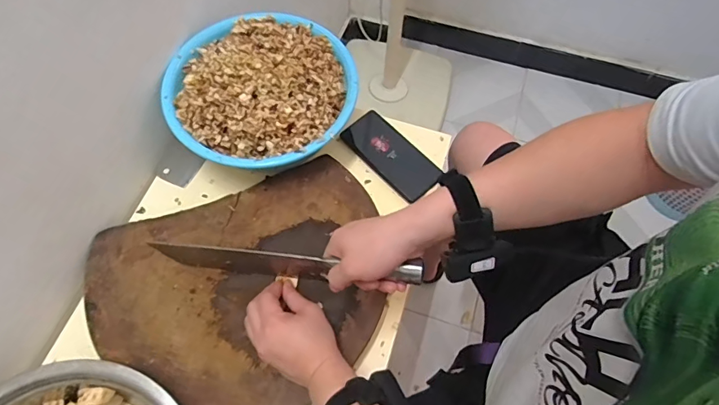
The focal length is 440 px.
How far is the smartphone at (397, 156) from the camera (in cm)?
67.6
